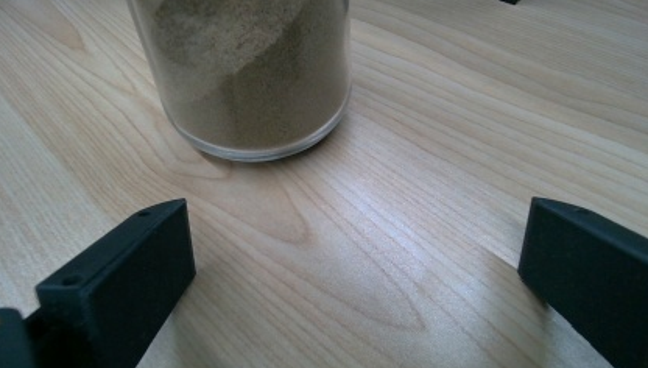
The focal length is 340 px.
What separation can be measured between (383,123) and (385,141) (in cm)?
1.1

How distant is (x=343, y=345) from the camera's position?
0.106 m

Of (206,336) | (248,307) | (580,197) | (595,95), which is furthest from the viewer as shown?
(595,95)

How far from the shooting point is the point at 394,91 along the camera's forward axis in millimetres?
177

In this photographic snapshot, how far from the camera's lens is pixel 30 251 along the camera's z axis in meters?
0.124

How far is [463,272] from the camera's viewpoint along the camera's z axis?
0.120 m

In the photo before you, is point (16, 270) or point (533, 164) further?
point (533, 164)

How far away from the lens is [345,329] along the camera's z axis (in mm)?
108

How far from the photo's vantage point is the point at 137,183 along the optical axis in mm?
143

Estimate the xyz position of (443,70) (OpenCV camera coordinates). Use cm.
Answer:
(6.6, -6.2, 18.7)

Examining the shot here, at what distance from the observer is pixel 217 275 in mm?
119

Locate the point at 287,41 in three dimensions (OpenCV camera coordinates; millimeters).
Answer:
(-12, -46, 109)

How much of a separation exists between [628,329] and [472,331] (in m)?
0.049

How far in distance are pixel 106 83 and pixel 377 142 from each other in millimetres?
149

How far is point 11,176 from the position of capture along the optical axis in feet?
0.475

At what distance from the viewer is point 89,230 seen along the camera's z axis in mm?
130

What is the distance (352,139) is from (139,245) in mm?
109

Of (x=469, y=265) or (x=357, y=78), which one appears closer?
(x=469, y=265)

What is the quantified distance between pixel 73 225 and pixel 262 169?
76 mm

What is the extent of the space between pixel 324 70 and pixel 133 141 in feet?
0.317

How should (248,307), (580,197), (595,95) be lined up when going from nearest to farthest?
(248,307) < (580,197) < (595,95)

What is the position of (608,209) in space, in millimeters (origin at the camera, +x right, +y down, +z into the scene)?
(113, 10, 134)

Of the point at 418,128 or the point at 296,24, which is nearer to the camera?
the point at 296,24
